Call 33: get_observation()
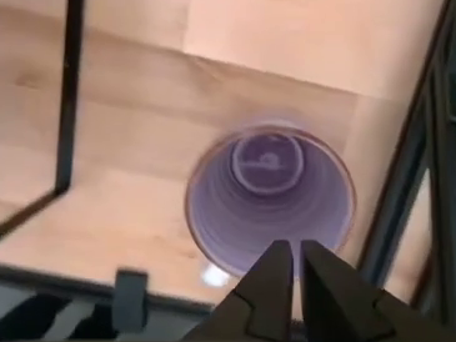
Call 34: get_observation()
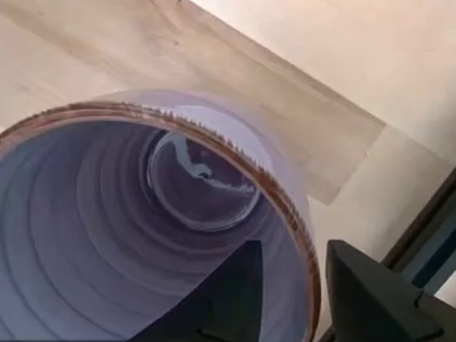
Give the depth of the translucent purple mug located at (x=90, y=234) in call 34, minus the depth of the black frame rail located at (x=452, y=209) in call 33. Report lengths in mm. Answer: -67 mm
